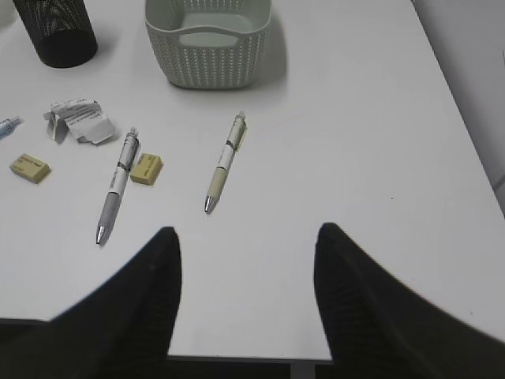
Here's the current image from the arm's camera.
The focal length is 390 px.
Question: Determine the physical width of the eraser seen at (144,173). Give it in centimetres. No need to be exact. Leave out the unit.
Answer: 2

